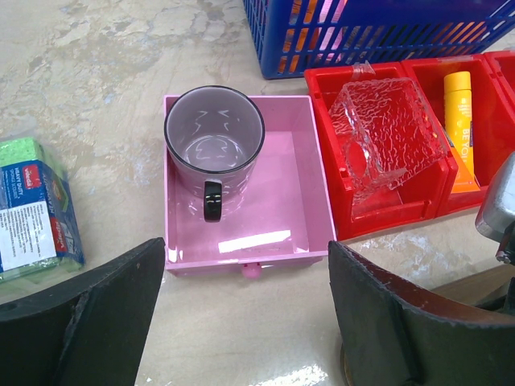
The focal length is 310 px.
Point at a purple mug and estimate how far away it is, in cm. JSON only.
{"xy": [213, 124], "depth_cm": 33.1}
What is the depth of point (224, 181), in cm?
28.0
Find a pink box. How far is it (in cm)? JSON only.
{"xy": [278, 224], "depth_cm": 34.8}
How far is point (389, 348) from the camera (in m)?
0.078
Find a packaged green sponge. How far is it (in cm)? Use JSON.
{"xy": [40, 239], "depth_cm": 24.9}
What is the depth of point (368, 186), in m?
0.303
